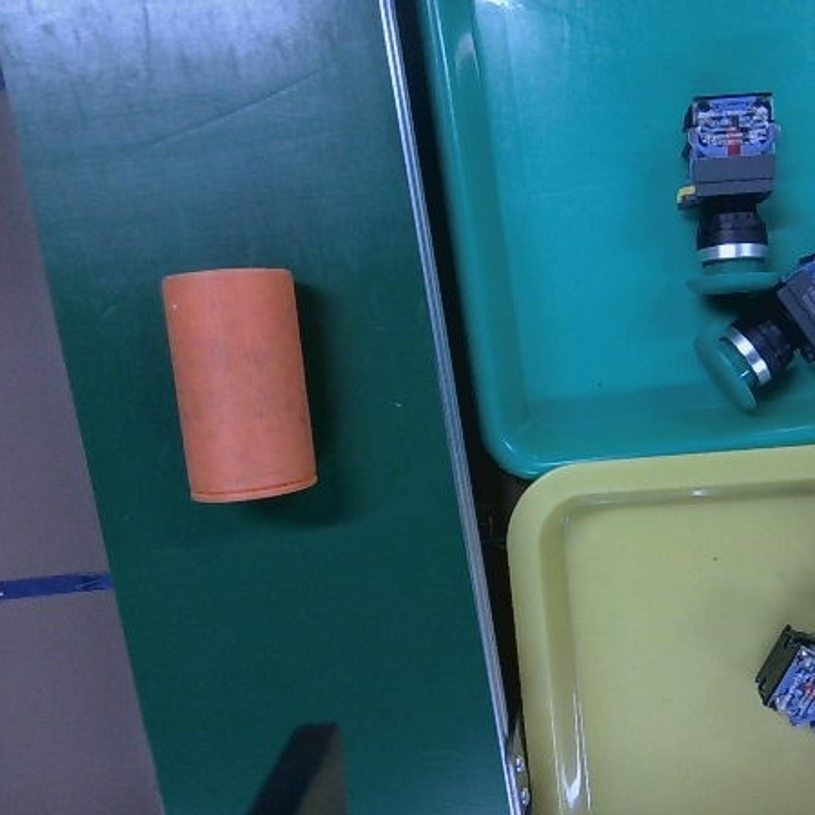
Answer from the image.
**Question:** In the wrist camera image, what side-to-side and up-down translation aligns the tool tip with the orange cylinder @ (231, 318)?
**Answer:** left by 11.7 cm, up by 8.3 cm

**Question:** How much more forward travel do the fingers need to be level with the orange cylinder?
**Answer:** 14.4 cm

